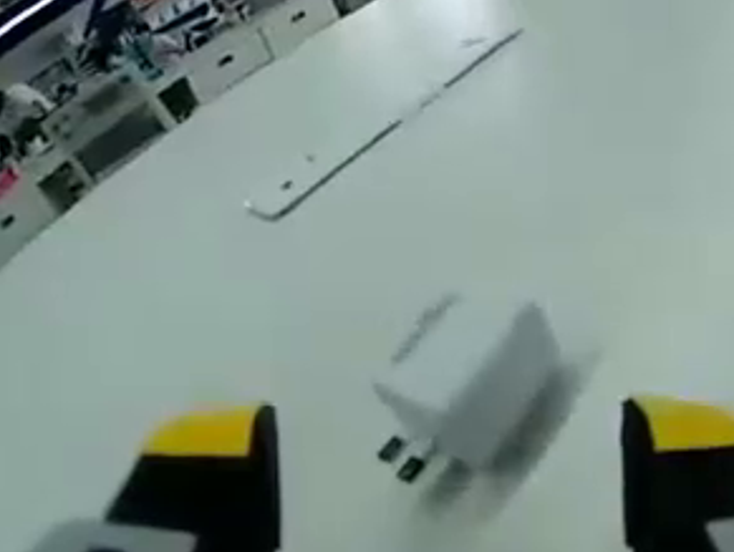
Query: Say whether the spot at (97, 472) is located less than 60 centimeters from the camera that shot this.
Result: Yes
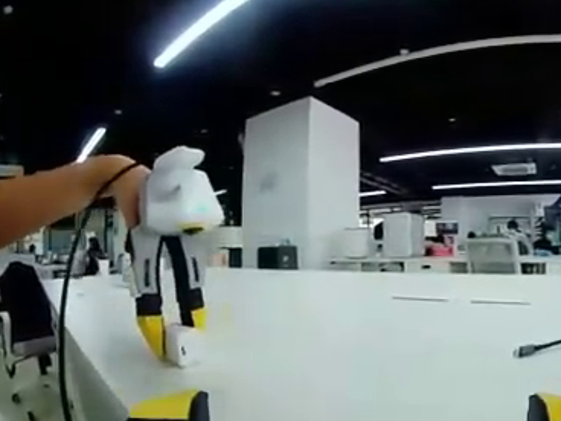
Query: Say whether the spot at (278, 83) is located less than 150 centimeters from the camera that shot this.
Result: No
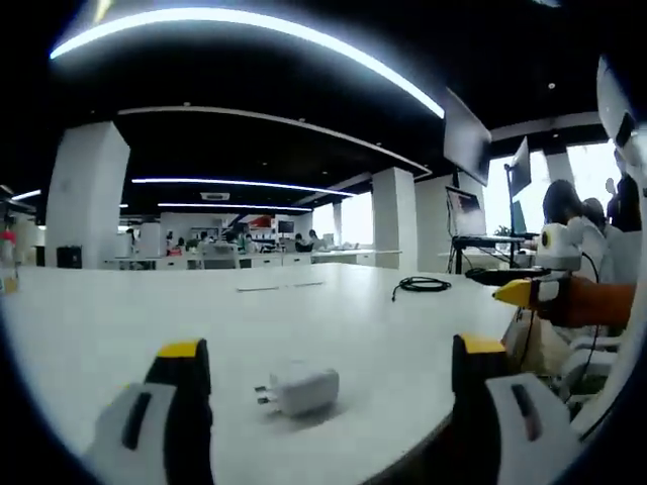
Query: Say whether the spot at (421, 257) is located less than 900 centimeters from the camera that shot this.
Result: Yes
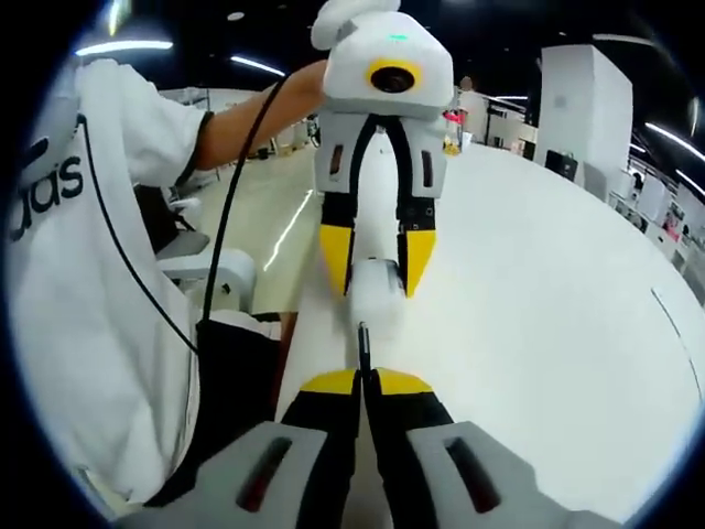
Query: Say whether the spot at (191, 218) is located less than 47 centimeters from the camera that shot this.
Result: No
